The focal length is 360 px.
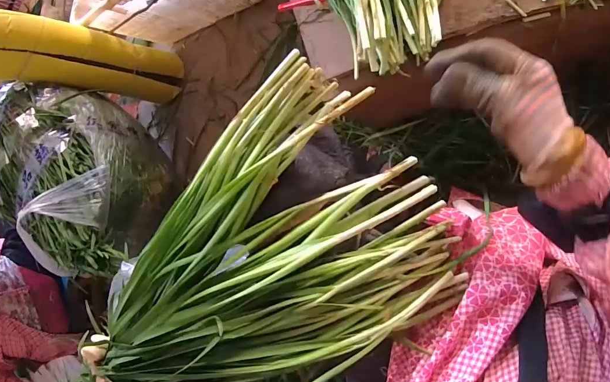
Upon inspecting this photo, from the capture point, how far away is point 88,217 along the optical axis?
0.546m

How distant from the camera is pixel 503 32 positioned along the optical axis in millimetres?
364

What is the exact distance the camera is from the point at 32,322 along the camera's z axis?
2.591 ft

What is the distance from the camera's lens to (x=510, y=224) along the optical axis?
0.335 meters

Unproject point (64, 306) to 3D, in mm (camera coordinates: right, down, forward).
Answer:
(-764, 340, 888)

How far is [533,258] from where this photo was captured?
0.301 m

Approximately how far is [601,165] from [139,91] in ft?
3.358

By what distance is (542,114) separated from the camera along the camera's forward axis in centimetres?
19.8

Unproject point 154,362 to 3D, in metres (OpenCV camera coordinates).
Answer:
(-0.150, 0.161, 0.295)

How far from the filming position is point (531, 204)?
25.9cm

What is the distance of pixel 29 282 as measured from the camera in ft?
2.665

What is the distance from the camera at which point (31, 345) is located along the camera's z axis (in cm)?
77.7

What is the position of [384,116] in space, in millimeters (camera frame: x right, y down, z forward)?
(155, -149, 686)
